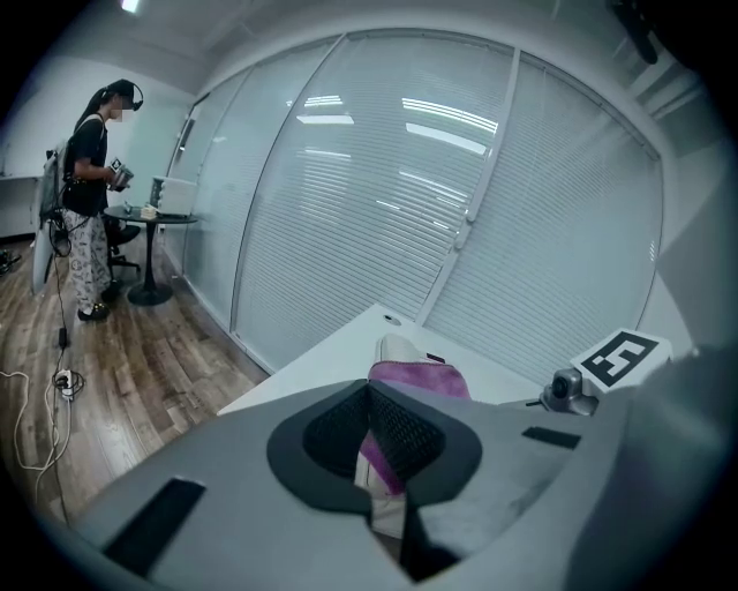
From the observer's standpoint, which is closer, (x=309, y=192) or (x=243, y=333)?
(x=309, y=192)

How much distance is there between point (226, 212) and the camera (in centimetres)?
95.6

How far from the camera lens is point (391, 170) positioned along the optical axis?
0.608 metres

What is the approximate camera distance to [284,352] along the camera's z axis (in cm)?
94.5

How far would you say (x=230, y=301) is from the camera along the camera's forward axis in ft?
3.477

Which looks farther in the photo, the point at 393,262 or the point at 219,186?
the point at 219,186

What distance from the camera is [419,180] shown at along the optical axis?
0.584m

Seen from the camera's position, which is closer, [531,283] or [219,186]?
[531,283]

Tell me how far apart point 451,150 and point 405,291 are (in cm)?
58.8

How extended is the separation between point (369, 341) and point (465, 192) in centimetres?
61.2

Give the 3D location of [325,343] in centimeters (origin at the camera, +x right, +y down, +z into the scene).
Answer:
(-8.6, 9.7, 33.3)

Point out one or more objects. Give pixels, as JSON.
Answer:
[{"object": "handset", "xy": [399, 346]}, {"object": "cloth", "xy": [418, 376]}]

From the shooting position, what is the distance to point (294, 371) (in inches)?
9.32

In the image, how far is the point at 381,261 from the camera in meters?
0.680

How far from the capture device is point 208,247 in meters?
1.095

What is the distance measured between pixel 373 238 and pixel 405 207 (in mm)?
173

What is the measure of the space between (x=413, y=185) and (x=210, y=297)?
5.485 ft

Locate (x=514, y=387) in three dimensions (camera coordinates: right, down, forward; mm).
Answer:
(485, 310, 441)
